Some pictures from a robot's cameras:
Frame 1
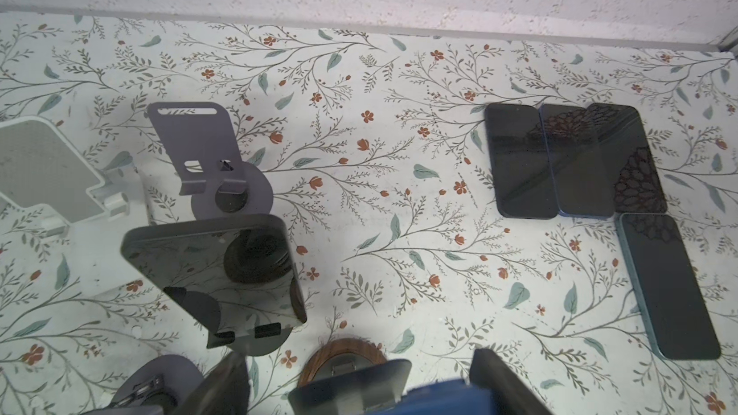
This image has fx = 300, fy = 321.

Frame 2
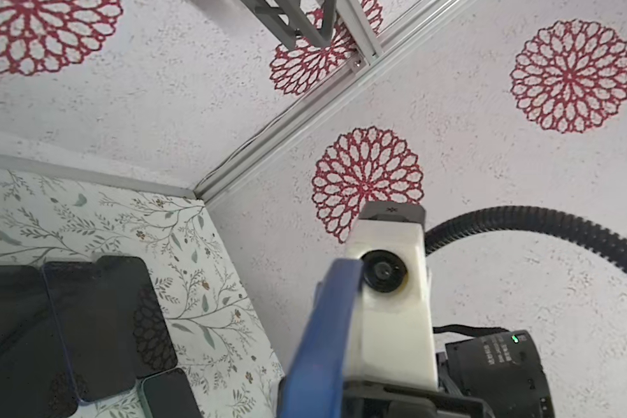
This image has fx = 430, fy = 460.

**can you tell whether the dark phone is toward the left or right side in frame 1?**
right

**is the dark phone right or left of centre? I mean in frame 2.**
left

